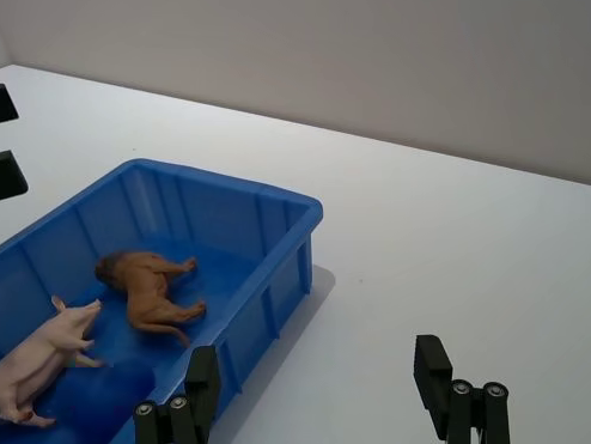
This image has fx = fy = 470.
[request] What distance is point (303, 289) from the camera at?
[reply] About 13.7 in.
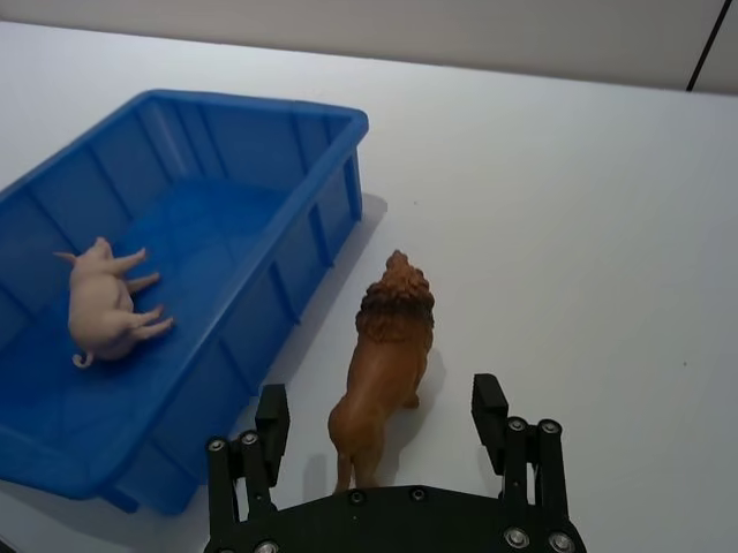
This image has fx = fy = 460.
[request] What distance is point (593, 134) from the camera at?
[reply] About 14.4 in.
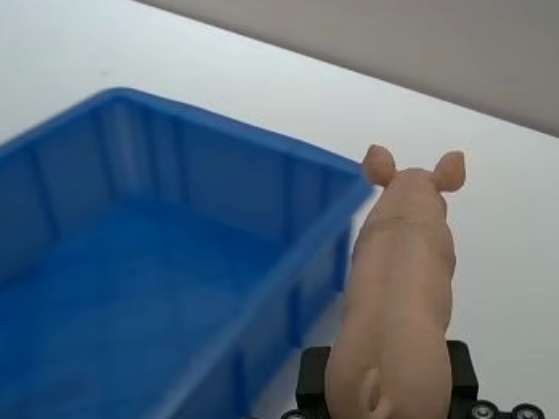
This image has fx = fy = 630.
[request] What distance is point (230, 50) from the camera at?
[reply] About 23.7 in.
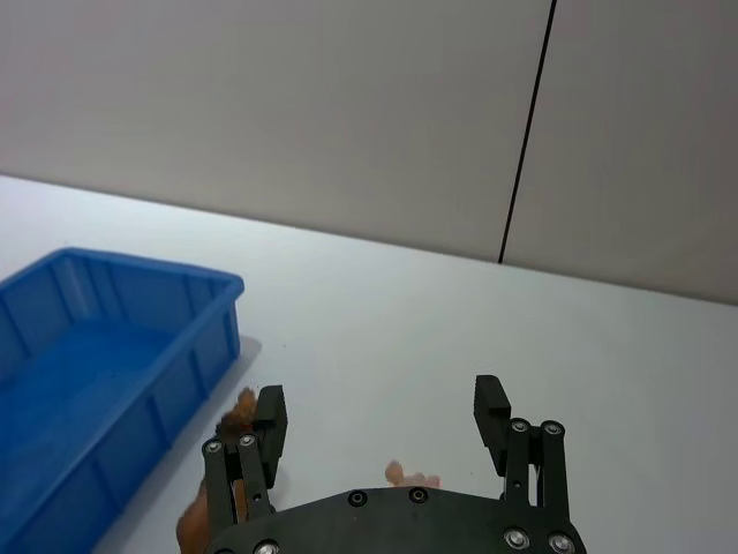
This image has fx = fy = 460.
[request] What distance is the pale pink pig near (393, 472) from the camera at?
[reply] About 11.9 in.
